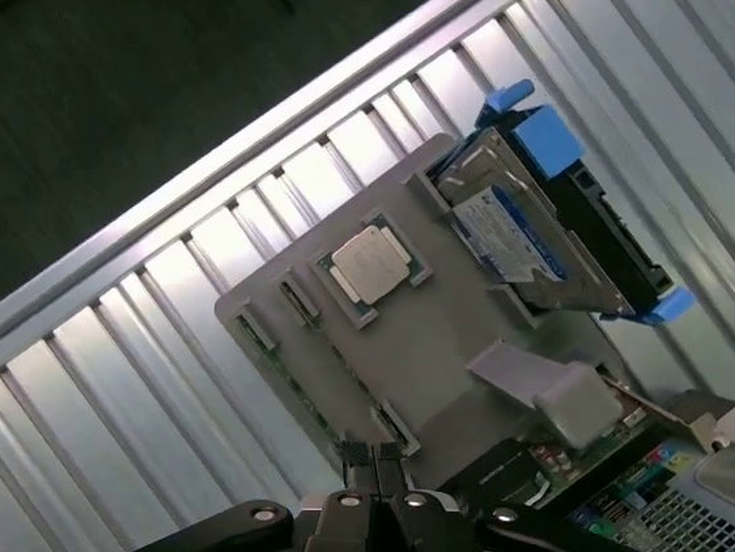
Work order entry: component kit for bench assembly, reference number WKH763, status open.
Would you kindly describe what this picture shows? A black gripper is positioned over a grey plate holding computer parts, including a processor and a drive in a bracket with blue tabs, all resting on a ribbed metallic surface.
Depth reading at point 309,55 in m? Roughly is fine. In this image, the depth of point 309,55 is roughly 1.23 meters.
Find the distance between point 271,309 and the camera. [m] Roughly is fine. From where the picture was taken, point 271,309 is about 0.36 meters away.
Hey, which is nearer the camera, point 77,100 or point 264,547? For point 77,100 versus point 264,547, closer to the camera is point 264,547.
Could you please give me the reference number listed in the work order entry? The reference number is WKH763.
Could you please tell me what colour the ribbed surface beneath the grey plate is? The ribbed surface is silver.
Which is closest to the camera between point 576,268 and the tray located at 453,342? Of point 576,268 and the tray located at 453,342, the camera is closer to point 576,268.
